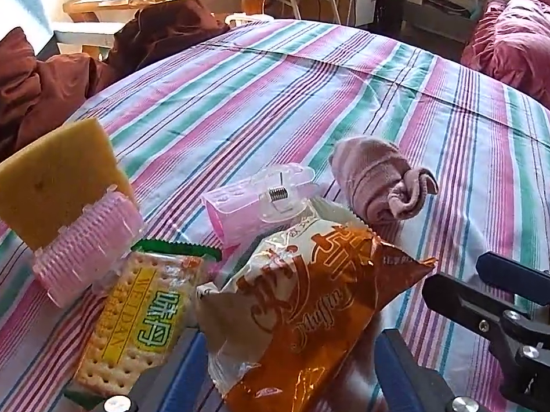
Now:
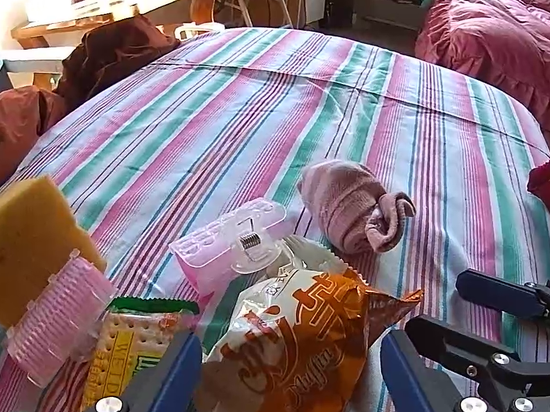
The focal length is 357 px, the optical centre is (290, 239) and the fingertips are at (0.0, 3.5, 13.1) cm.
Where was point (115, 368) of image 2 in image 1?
[133, 300]
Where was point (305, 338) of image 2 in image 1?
[318, 276]
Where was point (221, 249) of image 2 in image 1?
[250, 199]
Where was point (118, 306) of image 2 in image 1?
[145, 247]
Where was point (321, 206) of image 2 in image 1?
[348, 176]
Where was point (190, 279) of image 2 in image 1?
[217, 230]
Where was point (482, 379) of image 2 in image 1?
[494, 334]
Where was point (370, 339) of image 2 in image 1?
[381, 298]
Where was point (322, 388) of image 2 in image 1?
[329, 329]
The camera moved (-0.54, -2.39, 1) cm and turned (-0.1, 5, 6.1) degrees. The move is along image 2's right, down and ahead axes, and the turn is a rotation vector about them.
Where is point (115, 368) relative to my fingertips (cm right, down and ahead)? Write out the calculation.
Same point in image 1: (133, 300)
Lens distortion: too large to triangulate
Depth by eye ≈ 15.5 cm
Right of the camera ≈ -8.7 cm
Down from the camera ≈ 6.4 cm
From the fingertips = (right, down, depth) − fingertips = (-8.7, 6.4, 15.5) − (0.0, 3.5, 13.1) = (-8.7, 2.9, 2.4) cm
Would closing now pinch that exact spot? no
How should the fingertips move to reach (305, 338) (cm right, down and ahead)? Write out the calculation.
Same point in image 1: (318, 276)
Lens distortion: small
With the camera's turn undone = (318, 276) rotated by (0.1, -5, -6.1) degrees = (291, 274)
Shift in y = 274 − 338 = -64 px
Pixels from centre = 274 − 239 = 35 px
Depth = (focal length × move down − pixels from centre × move ahead) ÷ shift = (357 × (-2.39) − 35 × 1) ÷ (-64) = (-853.23 − 35) ÷ (-64) = -888.23 ÷ (-64) = 13.9 cm
Right of the camera = (x − centre x) × depth ÷ focal length = (305 − 290) × 13.9 ÷ 357 = 0.6 cm
Down from the camera = (y − centre y) × depth ÷ focal length = (338 − 239) × 13.9 ÷ 357 = 3.9 cm
From the fingertips = (right, down, depth) − fingertips = (0.6, 3.9, 13.9) − (0.0, 3.5, 13.1) = (0.6, 0.4, 0.8) cm
Would closing now pinch that exact spot? maybe
